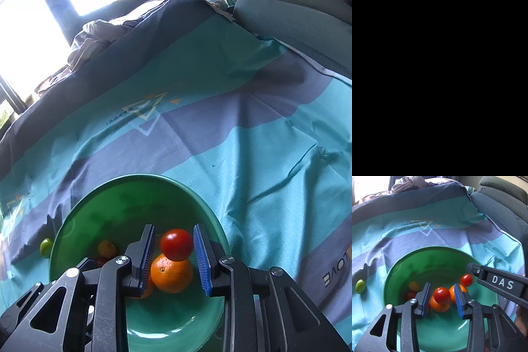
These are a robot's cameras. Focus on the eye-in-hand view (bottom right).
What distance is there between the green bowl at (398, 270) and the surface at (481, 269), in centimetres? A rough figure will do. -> about 15 cm
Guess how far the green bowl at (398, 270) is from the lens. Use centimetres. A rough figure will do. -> about 15 cm
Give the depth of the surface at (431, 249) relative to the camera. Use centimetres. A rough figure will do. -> about 19 cm
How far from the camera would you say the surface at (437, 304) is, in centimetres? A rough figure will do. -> about 14 cm
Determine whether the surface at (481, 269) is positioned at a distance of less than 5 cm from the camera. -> no
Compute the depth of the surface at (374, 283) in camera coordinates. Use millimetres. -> about 173 mm
